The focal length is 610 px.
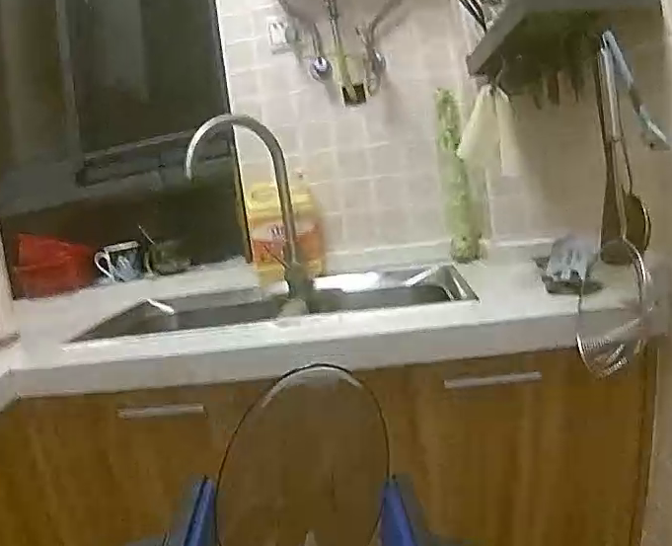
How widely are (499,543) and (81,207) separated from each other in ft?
4.199

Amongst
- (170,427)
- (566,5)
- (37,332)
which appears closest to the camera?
(566,5)

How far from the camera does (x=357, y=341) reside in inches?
33.28

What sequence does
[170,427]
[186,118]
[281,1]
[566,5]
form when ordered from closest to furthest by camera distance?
[566,5], [170,427], [281,1], [186,118]

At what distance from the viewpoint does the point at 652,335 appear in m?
0.821

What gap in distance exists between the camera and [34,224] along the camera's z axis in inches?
59.63

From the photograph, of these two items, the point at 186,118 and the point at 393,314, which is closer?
the point at 393,314

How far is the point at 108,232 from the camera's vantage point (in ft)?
4.945

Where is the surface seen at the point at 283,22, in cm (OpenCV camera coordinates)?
(-11.5, -59.3, 134.3)

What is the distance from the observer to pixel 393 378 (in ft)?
2.819

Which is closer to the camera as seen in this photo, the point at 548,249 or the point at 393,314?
the point at 393,314

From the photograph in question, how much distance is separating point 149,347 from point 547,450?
639mm

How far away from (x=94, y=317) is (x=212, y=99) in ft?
1.997

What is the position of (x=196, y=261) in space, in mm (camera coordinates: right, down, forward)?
(-348, -33, 1505)

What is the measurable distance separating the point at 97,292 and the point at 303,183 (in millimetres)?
582

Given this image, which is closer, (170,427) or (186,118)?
(170,427)

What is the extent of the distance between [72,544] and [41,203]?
92.7 cm

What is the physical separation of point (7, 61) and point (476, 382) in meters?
1.503

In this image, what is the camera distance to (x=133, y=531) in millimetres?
937

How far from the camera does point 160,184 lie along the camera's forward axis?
146.0 centimetres

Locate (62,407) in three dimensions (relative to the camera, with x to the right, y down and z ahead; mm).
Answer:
(-445, 210, 900)

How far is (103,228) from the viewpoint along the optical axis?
1.508 m

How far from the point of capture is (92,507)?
93.5 cm
